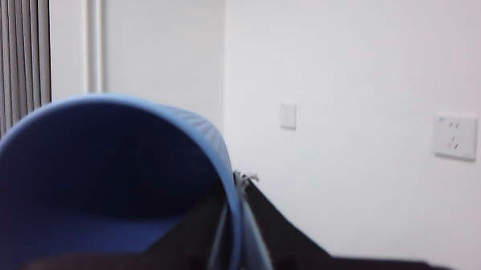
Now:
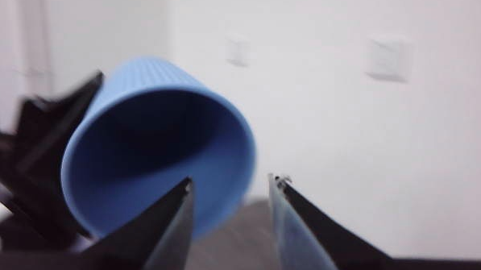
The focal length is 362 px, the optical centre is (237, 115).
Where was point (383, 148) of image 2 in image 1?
[446, 233]
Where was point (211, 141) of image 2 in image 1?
moved
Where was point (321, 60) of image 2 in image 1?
[375, 131]
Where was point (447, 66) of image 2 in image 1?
out of view
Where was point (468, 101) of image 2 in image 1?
out of view
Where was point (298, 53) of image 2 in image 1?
[351, 122]
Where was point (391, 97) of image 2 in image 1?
[455, 178]
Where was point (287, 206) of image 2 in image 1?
on the gripper
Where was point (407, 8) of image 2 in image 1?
[472, 85]
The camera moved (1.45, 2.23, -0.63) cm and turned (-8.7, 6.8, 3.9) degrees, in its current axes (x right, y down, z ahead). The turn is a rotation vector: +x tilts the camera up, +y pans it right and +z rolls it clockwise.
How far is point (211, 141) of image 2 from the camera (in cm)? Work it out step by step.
Same point in image 1: it moved, so can't triangulate
Estimated depth ≈ 19.5 cm
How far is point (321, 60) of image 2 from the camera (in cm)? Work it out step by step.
Same point in image 1: (375, 131)
Lens distortion: small
Without the rotation = (375, 131) rotated by (8.7, -6.8, -3.9) degrees = (327, 69)
Parallax in y = 69 − 60 = 9 px, too small to triangulate
Estimated depth ≈ 92.7 cm
